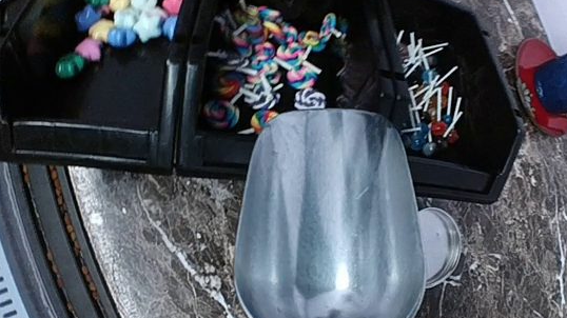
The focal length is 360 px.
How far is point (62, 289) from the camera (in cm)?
25.9
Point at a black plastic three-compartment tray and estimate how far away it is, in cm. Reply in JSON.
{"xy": [129, 96], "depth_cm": 23.5}
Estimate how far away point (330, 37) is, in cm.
29.1
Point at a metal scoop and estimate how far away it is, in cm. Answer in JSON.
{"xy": [330, 266], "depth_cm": 9.8}
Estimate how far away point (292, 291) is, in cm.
9.5
